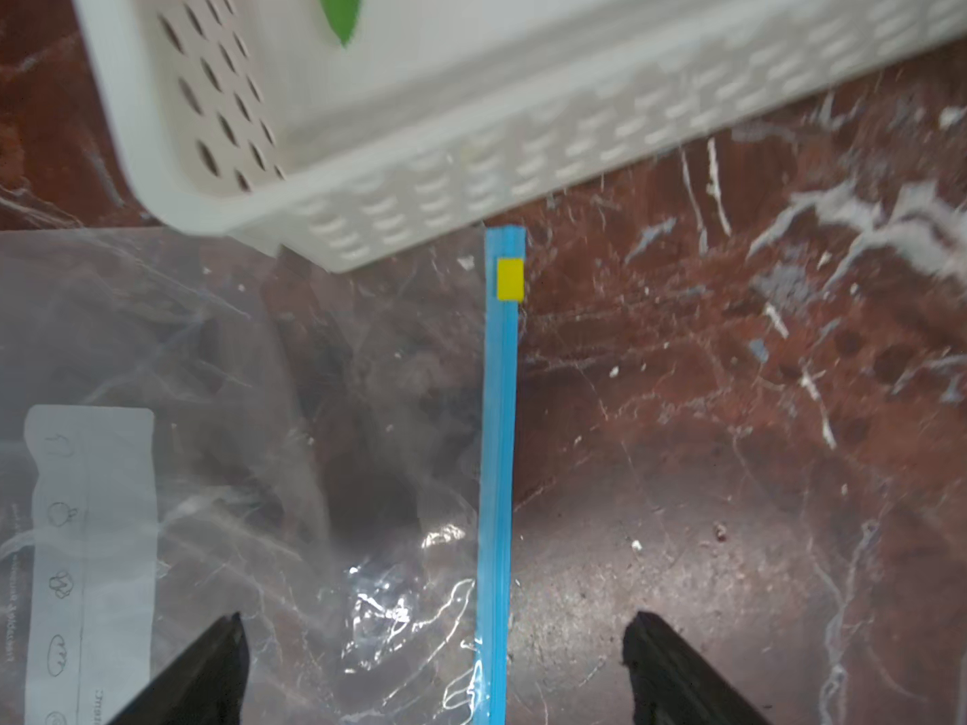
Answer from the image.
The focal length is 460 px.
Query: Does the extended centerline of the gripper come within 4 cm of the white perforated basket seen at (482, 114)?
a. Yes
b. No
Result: b
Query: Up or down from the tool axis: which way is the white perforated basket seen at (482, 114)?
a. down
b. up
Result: b
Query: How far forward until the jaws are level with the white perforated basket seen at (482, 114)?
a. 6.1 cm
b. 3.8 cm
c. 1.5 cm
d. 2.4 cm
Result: b
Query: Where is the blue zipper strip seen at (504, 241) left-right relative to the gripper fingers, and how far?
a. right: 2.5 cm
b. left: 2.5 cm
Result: a
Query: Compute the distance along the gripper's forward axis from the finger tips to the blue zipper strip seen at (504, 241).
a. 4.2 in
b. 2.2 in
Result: a
